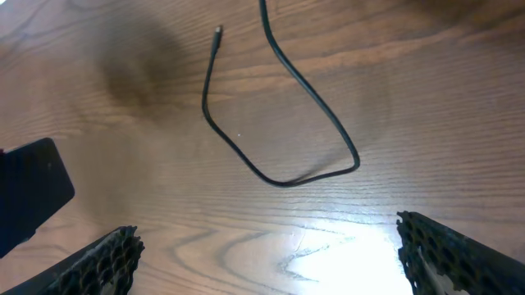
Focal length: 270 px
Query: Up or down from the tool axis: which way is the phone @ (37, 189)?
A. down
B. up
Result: A. down
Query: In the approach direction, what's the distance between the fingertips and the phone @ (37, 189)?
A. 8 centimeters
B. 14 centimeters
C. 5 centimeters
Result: B. 14 centimeters
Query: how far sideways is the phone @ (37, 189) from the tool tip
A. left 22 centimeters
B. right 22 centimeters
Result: A. left 22 centimeters
